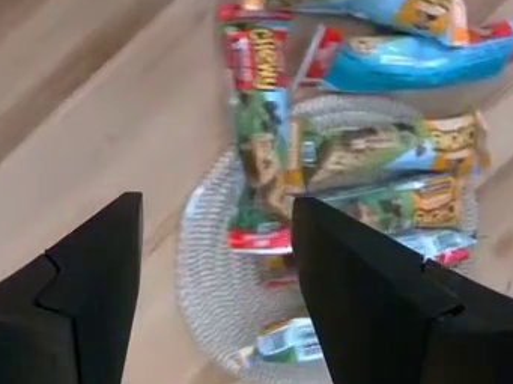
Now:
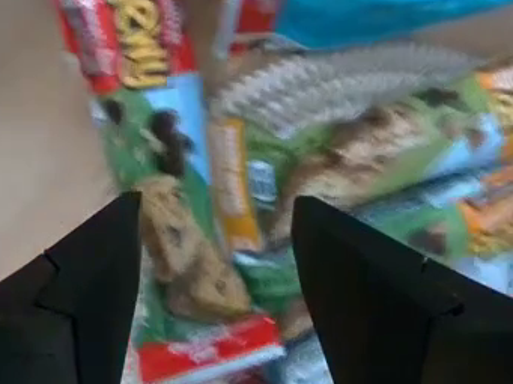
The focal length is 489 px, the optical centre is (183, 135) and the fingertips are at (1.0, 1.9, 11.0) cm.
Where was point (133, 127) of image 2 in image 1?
[255, 107]
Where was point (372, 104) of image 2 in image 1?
[368, 125]
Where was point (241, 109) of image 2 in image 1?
[301, 116]
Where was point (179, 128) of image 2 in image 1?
[277, 112]
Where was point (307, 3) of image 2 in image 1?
[342, 66]
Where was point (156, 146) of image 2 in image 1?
[266, 117]
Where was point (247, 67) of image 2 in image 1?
[307, 95]
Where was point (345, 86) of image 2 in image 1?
[354, 115]
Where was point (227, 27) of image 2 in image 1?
[301, 74]
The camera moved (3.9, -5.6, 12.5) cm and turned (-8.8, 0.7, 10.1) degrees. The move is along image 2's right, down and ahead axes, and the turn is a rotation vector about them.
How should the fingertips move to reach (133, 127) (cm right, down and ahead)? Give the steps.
Match in image 1: (255, 107)
Lens distortion: small
Without the rotation = (255, 107) rotated by (8.8, -0.7, -10.1) degrees = (238, 19)
Parallax in y = 19 - 127 = -108 px
Pixels from centre = 19 - 135 = -116 px
Depth = (focal length * move down - pixels from centre * move ahead) / parallax = (489 * (-5.6) - (-116) * 12.5) / (-108) = (-2738.4 - (-1450)) / (-108) = -1288.4 / (-108) = 11.9 cm
Right of the camera = (x - centre x) * depth / focal length = (133 - 183) * 11.9 / 489 = -1.2 cm
Down from the camera = (y - centre y) * depth / focal length = (127 - 135) * 11.9 / 489 = -0.2 cm
Offset = (right, down, depth) - fingertips = (-1.2, -0.2, 11.9) - (1.0, 1.9, 11.0) = (-2.2, -2.1, 0.9) cm
Between the fingers? no
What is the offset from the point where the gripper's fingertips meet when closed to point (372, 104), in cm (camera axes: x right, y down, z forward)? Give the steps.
Match in image 1: (368, 125)
Lens distortion: small
Without the rotation = (368, 125) rotated by (8.8, -0.7, -10.1) degrees = (354, 17)
Parallax in y = 17 - 104 = -87 px
Pixels from centre = 17 - 135 = -118 px
Depth = (focal length * move down - pixels from centre * move ahead) / parallax = (489 * (-5.6) - (-118) * 12.5) / (-87) = (-2738.4 - (-1475)) / (-87) = -1263.4 / (-87) = 14.5 cm
Right of the camera = (x - centre x) * depth / focal length = (372 - 183) * 14.5 / 489 = 5.6 cm
Down from the camera = (y - centre y) * depth / focal length = (104 - 135) * 14.5 / 489 = -0.9 cm
Offset = (right, down, depth) - fingertips = (5.6, -0.9, 14.5) - (1.0, 1.9, 11.0) = (4.6, -2.8, 3.5) cm
Between the fingers? no
